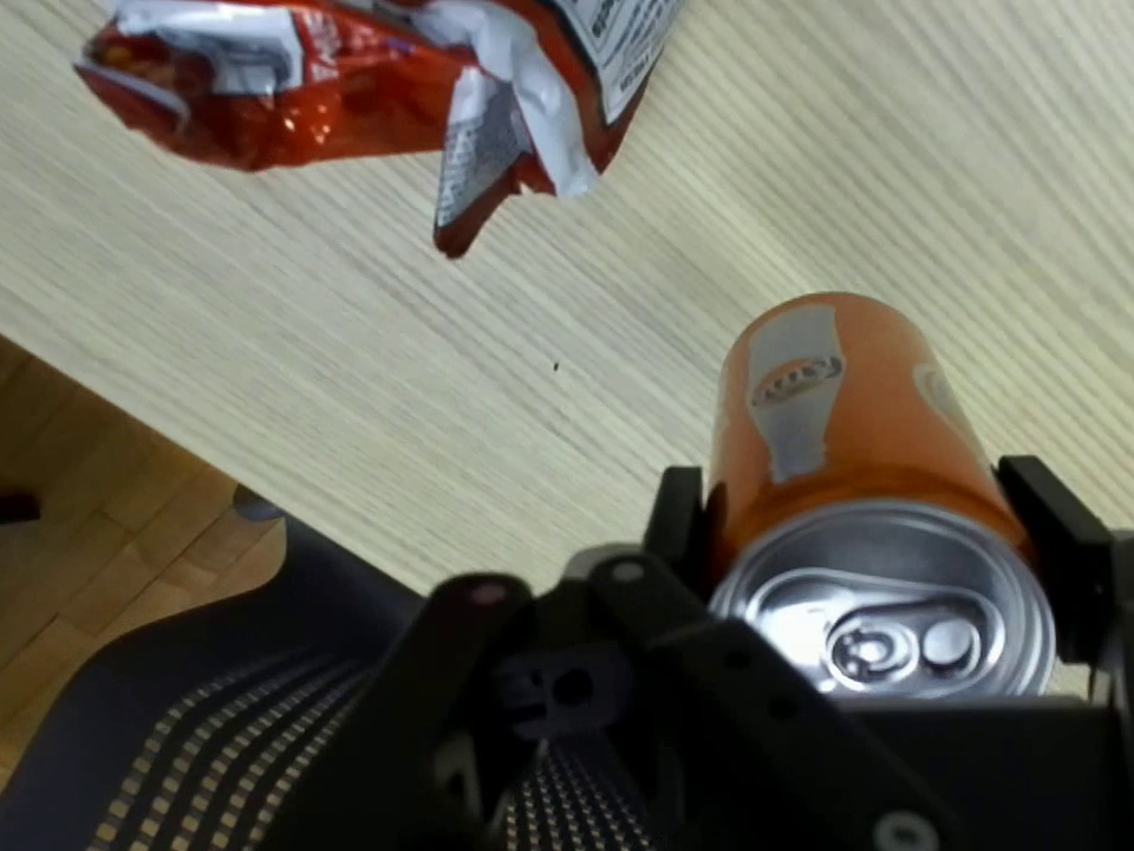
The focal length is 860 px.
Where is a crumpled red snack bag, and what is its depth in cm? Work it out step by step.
Pixel: (364, 89)
Opposite edges: (130, 129), (627, 129)
Size in pixels = 627 - 130 = 497 px
Actual size ≈ 11.4 cm
Depth = focal length * actual size / size in pixels = 860 * 11.4 / 497 = 19.7 cm
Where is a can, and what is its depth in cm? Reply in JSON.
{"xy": [860, 409], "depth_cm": 14.8}
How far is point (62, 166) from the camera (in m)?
0.265
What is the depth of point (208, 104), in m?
0.176
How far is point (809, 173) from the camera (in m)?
0.275
